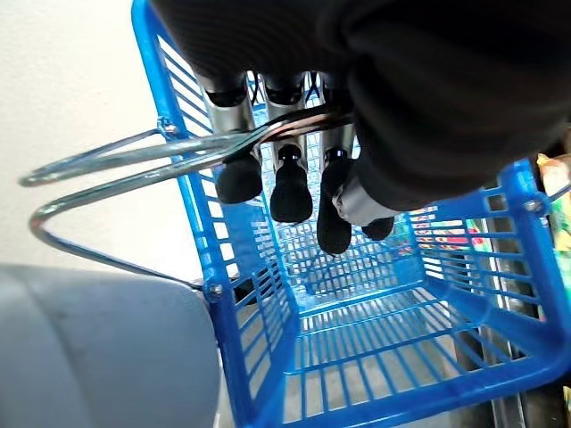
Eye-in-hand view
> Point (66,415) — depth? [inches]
3.2
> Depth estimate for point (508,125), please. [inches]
2.2
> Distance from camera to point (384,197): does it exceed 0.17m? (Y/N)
N
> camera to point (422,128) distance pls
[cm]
6.1
